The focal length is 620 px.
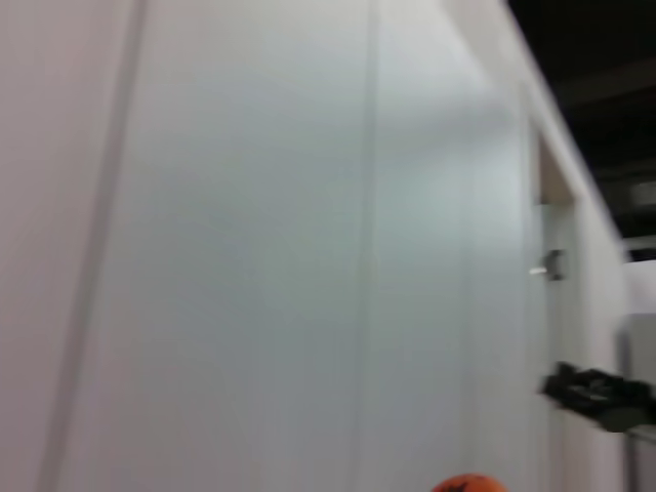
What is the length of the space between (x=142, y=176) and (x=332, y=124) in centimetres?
21.7

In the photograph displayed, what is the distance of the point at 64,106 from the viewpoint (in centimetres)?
30.2

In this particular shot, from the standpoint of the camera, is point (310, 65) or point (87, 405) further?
point (310, 65)

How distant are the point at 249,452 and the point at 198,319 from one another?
0.311 feet

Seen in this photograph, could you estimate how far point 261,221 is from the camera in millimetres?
423

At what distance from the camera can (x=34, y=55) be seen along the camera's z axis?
291 millimetres

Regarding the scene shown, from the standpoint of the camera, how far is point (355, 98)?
554 millimetres

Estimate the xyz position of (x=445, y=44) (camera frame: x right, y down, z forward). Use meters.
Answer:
(0.151, -0.249, 0.766)

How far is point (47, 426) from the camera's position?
279 mm

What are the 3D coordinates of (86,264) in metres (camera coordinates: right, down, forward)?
(-0.113, 0.008, 0.303)

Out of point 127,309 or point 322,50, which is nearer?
point 127,309

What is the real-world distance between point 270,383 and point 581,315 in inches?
40.51

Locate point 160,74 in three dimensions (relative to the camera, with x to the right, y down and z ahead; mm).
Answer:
(-91, -99, 356)

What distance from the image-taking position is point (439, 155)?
0.721m

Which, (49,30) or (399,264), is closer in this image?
(49,30)

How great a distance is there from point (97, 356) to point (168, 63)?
0.171 m

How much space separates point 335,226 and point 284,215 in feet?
0.239

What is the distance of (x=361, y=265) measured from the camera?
54.1 centimetres

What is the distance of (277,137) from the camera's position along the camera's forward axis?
0.447m

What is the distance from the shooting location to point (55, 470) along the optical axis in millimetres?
280

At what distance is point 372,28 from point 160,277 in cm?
36.7
